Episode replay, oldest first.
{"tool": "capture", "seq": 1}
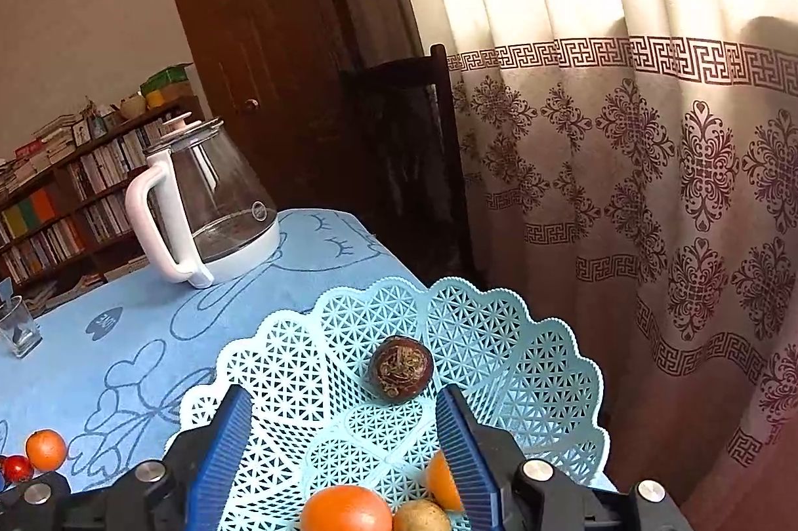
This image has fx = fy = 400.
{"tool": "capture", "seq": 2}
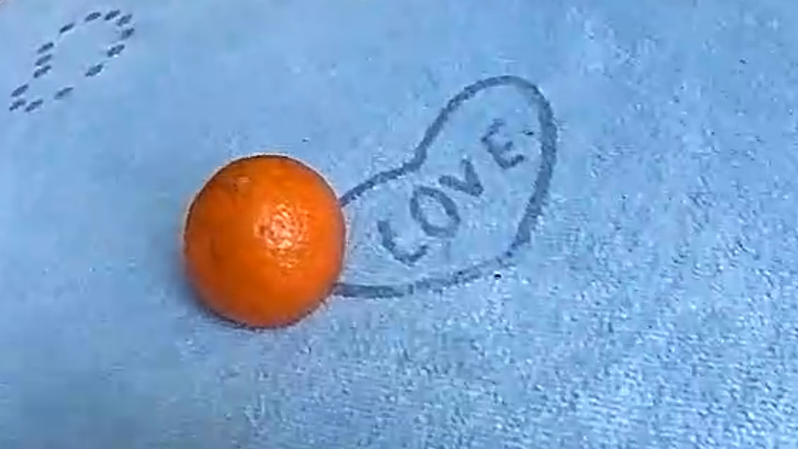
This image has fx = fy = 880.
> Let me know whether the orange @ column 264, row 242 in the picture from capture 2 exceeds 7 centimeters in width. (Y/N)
N
